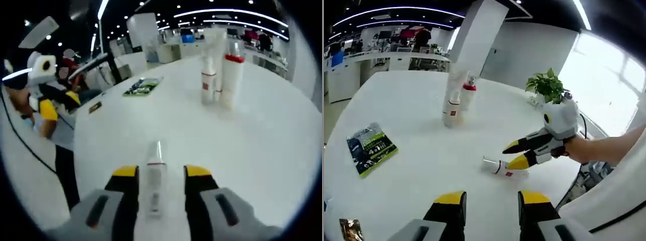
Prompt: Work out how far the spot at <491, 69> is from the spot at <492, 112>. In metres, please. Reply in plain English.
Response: The real-world distance between the spot at <491, 69> and the spot at <492, 112> is approximately 3.29 meters.

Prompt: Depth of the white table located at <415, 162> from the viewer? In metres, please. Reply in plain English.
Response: The distance from the camera to the white table located at <415, 162> is 0.22 meters.

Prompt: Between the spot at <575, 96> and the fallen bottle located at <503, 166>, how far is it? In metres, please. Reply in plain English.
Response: A string stretched from the fallen bottle located at <503, 166> to the spot at <575, 96> would measure 2.45 meters.

